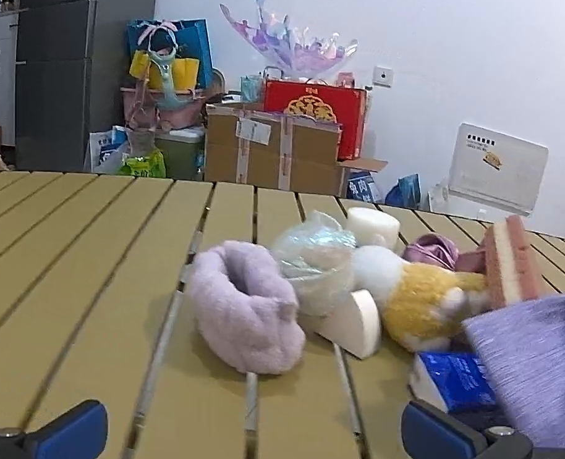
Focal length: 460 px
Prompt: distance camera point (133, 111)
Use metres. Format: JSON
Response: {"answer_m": 2.05}

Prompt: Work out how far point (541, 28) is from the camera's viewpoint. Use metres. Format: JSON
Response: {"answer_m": 1.72}

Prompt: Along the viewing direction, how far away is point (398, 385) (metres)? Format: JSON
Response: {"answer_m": 0.27}

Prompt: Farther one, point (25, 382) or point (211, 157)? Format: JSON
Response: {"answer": "point (211, 157)"}

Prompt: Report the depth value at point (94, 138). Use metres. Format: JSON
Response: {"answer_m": 1.98}

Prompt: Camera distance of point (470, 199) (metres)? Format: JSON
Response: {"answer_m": 2.03}

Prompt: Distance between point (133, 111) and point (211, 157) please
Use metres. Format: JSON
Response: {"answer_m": 0.60}

